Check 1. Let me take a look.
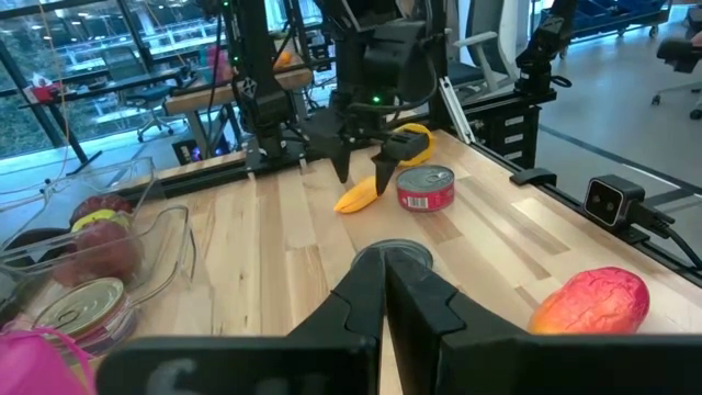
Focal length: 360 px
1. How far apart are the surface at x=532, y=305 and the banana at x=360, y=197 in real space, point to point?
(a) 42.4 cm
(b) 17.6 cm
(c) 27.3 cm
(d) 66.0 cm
c
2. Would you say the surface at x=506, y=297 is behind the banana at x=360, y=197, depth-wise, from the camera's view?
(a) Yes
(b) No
b
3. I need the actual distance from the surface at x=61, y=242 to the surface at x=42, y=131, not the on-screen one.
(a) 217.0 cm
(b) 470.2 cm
b
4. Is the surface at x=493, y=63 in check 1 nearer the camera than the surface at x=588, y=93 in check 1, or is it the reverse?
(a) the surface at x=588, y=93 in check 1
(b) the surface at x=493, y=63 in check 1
b
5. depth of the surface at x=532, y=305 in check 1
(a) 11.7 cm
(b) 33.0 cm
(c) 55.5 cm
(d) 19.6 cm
b
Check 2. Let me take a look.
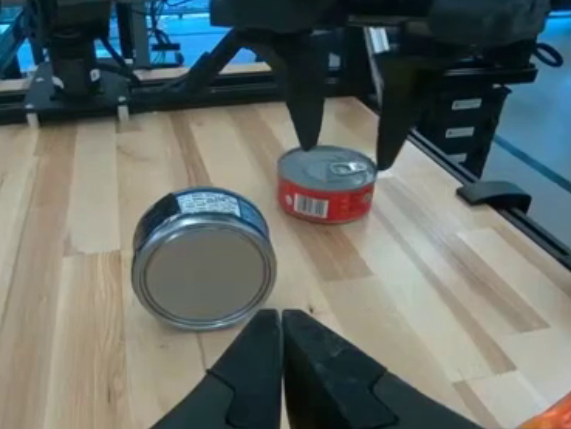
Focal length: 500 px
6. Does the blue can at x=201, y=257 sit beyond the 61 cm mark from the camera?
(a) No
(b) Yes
a
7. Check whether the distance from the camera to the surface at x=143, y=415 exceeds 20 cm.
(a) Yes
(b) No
a
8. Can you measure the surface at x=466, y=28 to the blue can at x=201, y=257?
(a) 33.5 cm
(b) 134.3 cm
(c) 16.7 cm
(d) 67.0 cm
c
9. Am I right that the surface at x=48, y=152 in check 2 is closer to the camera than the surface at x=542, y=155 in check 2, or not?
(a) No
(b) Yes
b
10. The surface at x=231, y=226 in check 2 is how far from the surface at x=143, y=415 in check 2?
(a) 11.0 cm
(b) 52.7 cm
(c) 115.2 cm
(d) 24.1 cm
a
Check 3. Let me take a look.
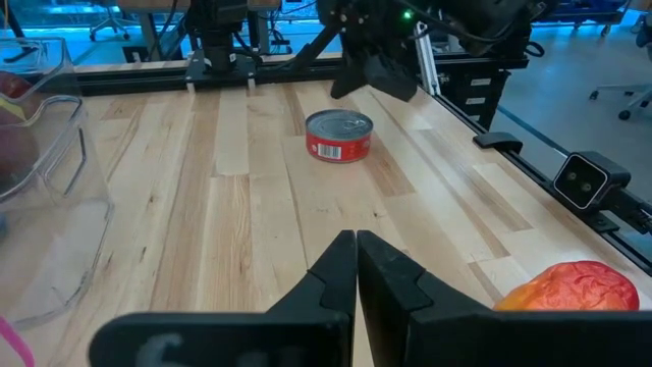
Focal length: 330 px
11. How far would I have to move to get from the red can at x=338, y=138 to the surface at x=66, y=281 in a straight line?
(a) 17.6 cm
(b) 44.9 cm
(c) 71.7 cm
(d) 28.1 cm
d
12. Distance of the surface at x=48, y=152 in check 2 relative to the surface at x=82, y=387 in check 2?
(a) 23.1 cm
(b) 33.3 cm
b
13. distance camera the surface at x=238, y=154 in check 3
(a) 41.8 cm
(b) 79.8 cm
a
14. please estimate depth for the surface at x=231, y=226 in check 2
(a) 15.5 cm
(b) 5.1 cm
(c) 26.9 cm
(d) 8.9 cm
c
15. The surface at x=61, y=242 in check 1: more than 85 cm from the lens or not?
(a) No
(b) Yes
a
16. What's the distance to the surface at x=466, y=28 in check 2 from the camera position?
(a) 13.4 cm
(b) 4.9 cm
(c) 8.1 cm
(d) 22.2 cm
d
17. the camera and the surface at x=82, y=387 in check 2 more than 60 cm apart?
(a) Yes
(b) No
b
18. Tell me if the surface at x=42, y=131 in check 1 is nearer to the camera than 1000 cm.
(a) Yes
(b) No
a
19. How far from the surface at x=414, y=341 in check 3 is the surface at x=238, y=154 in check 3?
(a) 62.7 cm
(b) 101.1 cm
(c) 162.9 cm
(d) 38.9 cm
d
